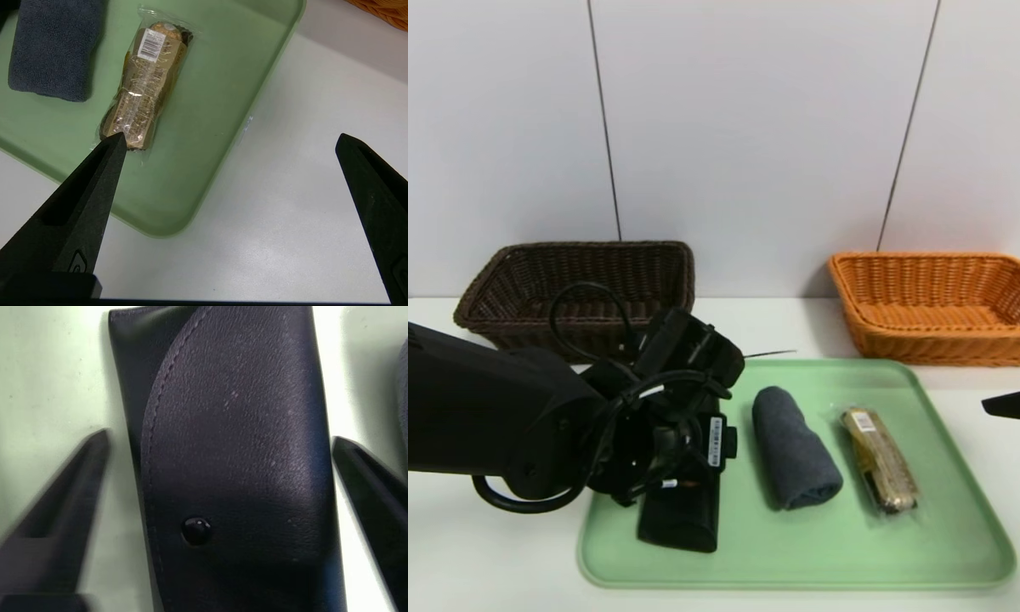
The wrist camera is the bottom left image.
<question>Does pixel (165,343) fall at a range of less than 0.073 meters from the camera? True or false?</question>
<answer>False</answer>
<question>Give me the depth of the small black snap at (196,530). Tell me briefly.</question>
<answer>The camera sees the small black snap at (196,530) at a depth of 0.098 meters.</answer>
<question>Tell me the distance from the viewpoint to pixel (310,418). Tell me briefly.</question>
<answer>The distance between the lens and pixel (310,418) is 0.100 meters.</answer>
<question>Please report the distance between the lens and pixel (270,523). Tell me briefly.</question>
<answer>The z-distance from the camera to pixel (270,523) is 0.097 meters.</answer>
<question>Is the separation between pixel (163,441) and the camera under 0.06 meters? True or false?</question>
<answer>False</answer>
